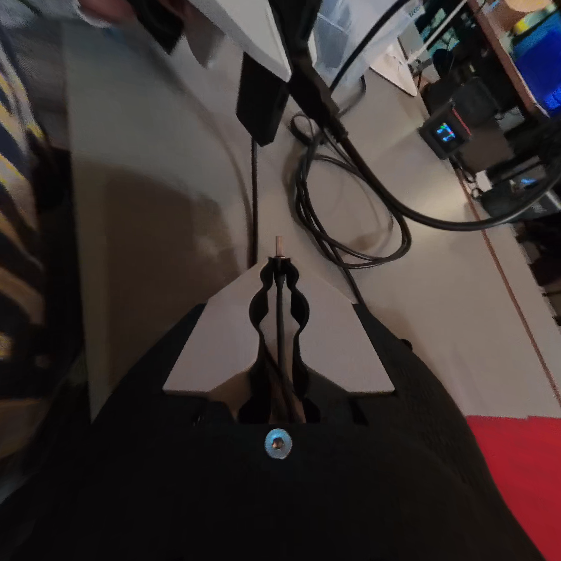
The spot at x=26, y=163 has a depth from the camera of 115 millimeters.
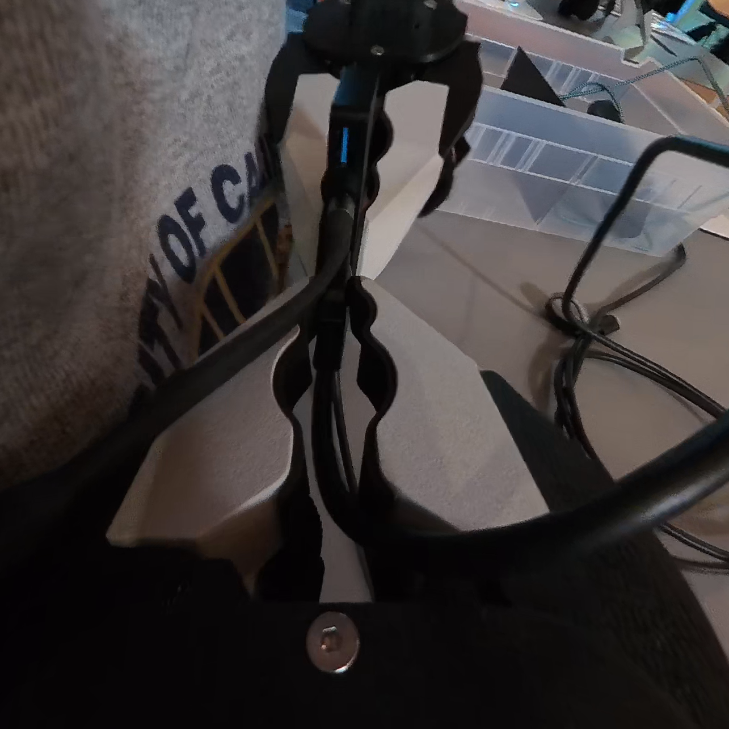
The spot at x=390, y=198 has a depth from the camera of 160 millimeters.
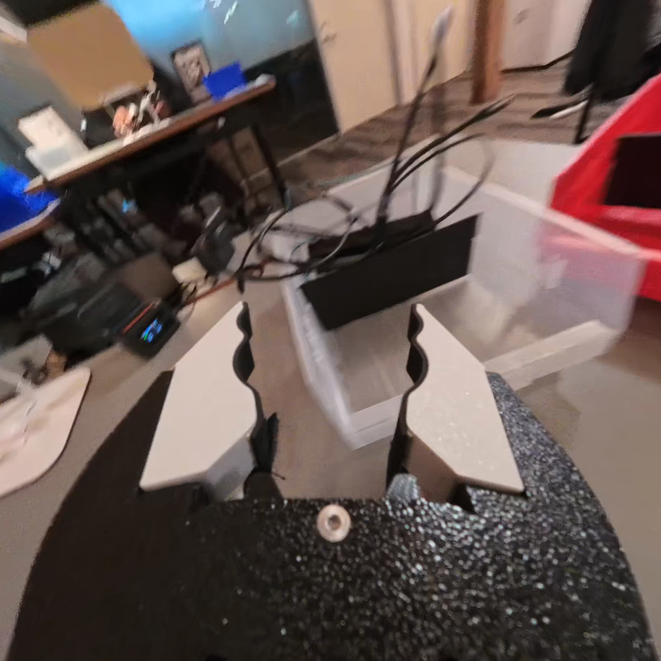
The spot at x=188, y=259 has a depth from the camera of 2258 millimeters.
